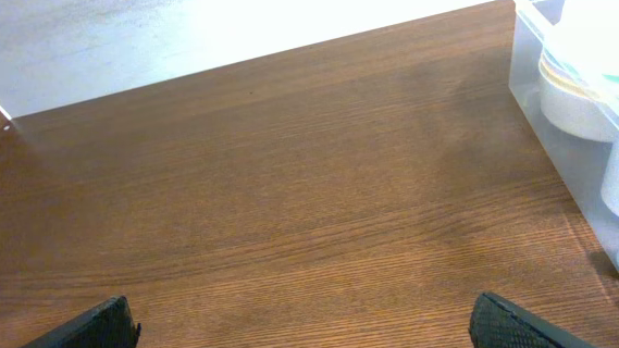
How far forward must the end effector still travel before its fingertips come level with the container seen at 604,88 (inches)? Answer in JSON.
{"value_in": 5.4}
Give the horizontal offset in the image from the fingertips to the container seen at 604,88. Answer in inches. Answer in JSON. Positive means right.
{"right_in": 6.8}
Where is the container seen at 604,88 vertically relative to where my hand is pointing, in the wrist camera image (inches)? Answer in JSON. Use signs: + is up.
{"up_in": 1.4}
